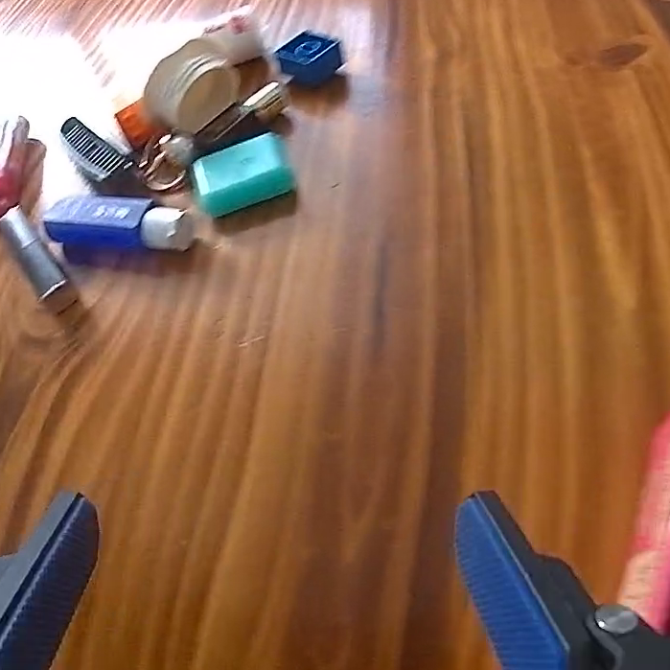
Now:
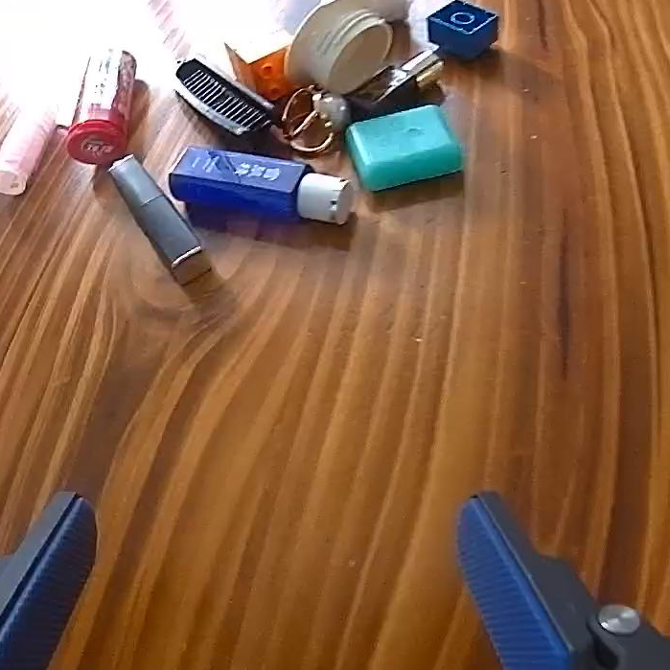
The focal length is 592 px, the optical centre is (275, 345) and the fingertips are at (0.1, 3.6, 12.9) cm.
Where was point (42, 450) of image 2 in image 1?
out of view
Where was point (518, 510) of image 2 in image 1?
[326, 488]
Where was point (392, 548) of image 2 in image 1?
[216, 526]
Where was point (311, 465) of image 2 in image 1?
[150, 459]
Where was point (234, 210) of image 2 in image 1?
[96, 246]
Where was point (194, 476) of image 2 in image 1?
[58, 476]
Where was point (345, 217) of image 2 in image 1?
[187, 243]
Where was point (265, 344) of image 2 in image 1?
[116, 360]
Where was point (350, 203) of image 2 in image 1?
[192, 230]
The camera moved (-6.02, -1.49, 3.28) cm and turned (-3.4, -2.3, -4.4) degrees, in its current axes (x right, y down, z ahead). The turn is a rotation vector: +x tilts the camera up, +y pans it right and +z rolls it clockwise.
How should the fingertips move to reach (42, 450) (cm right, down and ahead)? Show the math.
In image 1: out of view, so can't triangulate
Depth by eye ≈ 24.8 cm
Right of the camera ≈ -10.4 cm
Down from the camera ≈ 4.7 cm
From the fingertips = (right, down, depth) − fingertips = (-10.4, 4.7, 24.8) − (0.1, 3.6, 12.9) = (-10.5, 1.1, 11.9) cm
Would the fingertips close on that exact spot? no
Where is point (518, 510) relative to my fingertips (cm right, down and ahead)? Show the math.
In image 1: (326, 488)
Lens distortion: too large to triangulate
Depth by eye ≈ 19.3 cm
Right of the camera ≈ 8.7 cm
Down from the camera ≈ 5.9 cm
From the fingertips = (right, down, depth) − fingertips = (8.7, 5.9, 19.3) − (0.1, 3.6, 12.9) = (8.6, 2.3, 6.4) cm
Would the fingertips close on that exact spot? no
